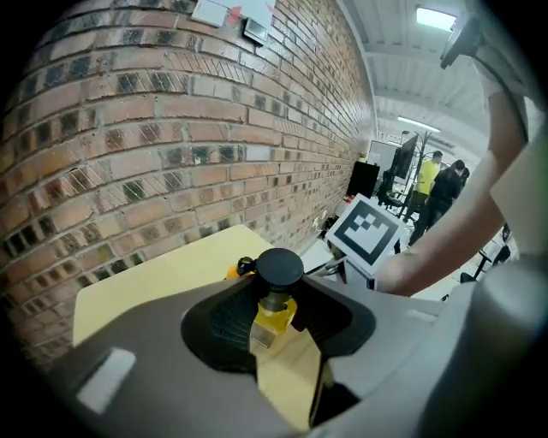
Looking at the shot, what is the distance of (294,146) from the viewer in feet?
1.908

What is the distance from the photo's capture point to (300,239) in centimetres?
112.9

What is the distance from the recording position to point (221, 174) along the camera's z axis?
371 millimetres

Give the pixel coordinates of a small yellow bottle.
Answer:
(275,323)

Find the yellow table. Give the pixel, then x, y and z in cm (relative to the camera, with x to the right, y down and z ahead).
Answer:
(163, 278), at (-28.0, 16.0, 24.0)

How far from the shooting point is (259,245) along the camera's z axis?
1.296 ft

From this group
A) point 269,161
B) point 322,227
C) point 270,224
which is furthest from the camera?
point 322,227

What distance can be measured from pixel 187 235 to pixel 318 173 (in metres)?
0.879

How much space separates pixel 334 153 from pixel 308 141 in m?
0.507

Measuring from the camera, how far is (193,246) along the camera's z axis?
0.352 meters

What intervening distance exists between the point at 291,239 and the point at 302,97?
899mm

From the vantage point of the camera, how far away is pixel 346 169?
5.016 ft

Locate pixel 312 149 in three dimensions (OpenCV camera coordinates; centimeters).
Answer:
(22.5, -39.3, 71.6)

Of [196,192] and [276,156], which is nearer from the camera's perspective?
[196,192]

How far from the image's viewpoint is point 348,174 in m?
1.712

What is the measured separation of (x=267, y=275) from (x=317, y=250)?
1.509 metres

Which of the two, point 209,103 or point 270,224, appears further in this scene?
point 270,224

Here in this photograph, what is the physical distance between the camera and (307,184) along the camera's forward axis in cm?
83.5

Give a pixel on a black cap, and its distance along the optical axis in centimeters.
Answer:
(280,267), 8.9 centimeters

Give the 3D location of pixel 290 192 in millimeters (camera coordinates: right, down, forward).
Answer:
(84, -119, 712)
